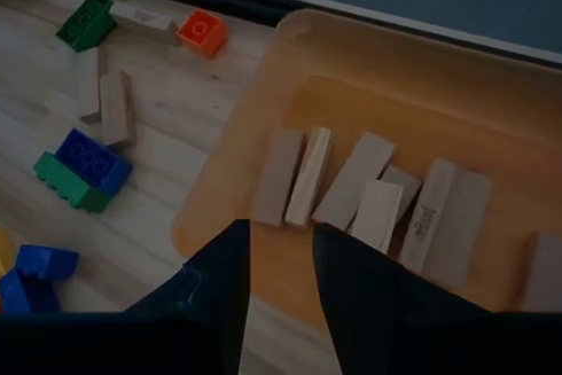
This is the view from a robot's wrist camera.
1. Is the strip of image to the left of the green brick at <87, 198> narrower than the strip to its right?
Yes.
2. Would the centre of the photo get closer to the green brick at <87, 198> if the green brick at <87, 198> were nudged slightly leftward?
No.
